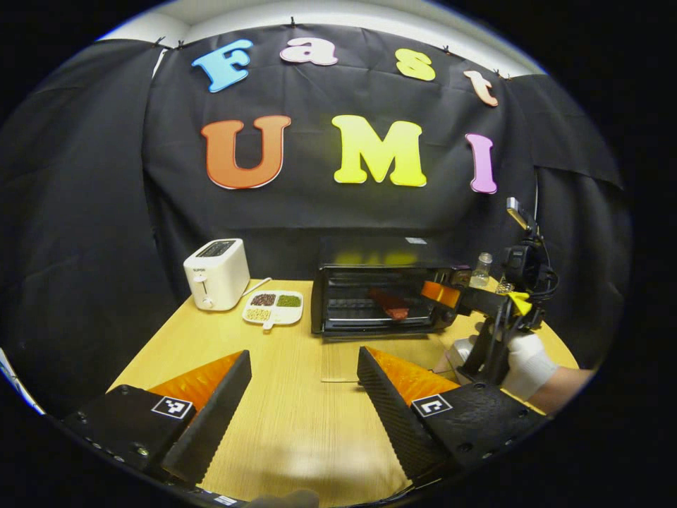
Query: The point at (241, 409) and the point at (175, 116): which is further from the camera?
Result: The point at (175, 116)
Query: What's the depth of the point at (139, 180) in this frame (millimetres)?
Result: Roughly 479 mm
Query: Kindly provide the distance between the point at (223, 327) and the point at (175, 116). I need it in millimetres.
Result: Roughly 794 mm
Query: How far from the point at (139, 180) is the point at (314, 236) (millimetres)?
Result: Roughly 646 mm
Query: What depth does the camera see the point at (486, 310) at (millimetres)?
Result: Roughly 248 mm
Query: is the point at (321, 367) behind the point at (223, 327) depth-wise
True or false?
Result: False
Query: From where this photo was taken, how far away is the point at (314, 236) (millimetres)?
Result: Roughly 730 mm
